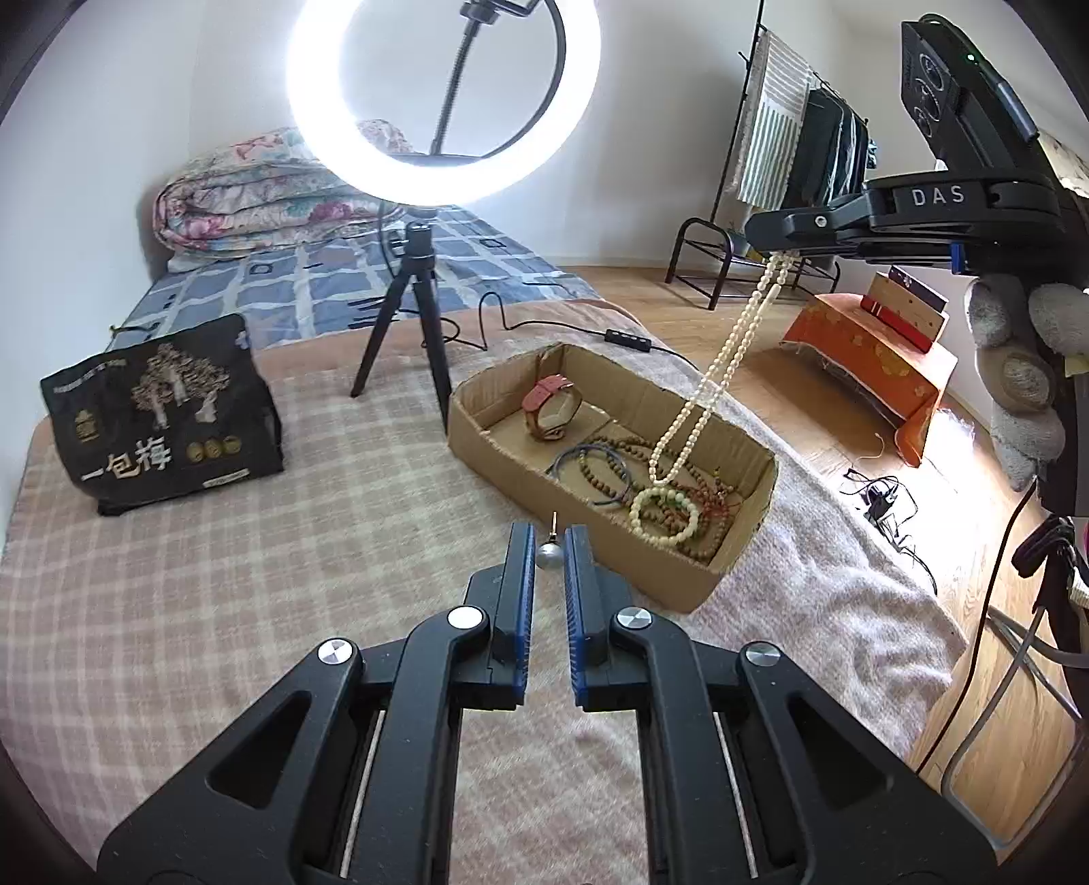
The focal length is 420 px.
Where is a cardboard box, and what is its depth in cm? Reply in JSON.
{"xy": [504, 453], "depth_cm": 30.7}
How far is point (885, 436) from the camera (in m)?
1.229
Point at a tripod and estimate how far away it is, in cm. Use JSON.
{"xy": [417, 265], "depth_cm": 34.2}
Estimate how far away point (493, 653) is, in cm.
7.3
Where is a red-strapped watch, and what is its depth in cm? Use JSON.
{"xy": [553, 401], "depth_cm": 40.6}
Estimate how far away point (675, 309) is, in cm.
173.4
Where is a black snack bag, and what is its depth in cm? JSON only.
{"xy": [209, 401], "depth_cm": 26.0}
